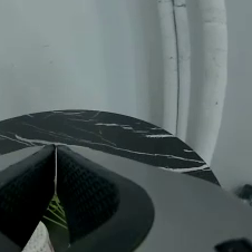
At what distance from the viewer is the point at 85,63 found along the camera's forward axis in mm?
731

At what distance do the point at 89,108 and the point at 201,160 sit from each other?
0.568 m

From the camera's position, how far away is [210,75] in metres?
0.591

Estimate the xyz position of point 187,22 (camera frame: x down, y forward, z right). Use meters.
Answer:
(-0.348, 0.568, 0.252)

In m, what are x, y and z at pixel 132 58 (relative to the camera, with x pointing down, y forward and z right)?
(-0.359, 0.905, 0.049)

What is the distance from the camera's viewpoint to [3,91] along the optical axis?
1.773ft

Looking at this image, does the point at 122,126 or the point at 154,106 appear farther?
the point at 154,106

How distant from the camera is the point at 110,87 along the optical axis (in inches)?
34.36

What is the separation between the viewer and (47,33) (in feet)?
1.852

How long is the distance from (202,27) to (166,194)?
2.055 ft

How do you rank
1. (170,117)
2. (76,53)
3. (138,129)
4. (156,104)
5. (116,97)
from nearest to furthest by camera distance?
(138,129) → (76,53) → (170,117) → (116,97) → (156,104)

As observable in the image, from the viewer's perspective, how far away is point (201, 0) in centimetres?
48.2

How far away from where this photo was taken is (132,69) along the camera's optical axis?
0.930 m

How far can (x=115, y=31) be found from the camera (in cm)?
77.9

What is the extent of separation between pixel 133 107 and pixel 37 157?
95.3 cm

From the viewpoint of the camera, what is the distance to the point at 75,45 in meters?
0.667

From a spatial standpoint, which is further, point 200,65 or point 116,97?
point 116,97

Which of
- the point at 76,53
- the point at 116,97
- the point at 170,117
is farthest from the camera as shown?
the point at 116,97

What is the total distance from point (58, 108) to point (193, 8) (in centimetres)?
67.8

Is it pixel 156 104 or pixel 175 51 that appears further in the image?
pixel 156 104

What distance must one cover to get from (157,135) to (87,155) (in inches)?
17.03

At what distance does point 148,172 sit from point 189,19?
649 millimetres

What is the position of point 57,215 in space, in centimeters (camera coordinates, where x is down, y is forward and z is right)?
(16.0, 27.8, -10.3)
